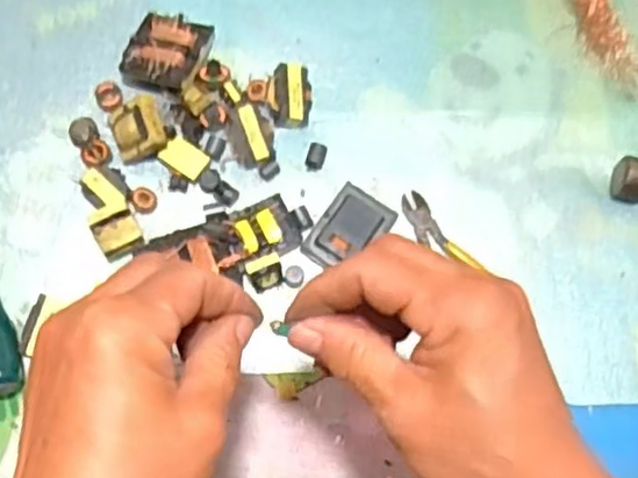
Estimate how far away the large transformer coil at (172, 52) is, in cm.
53.0
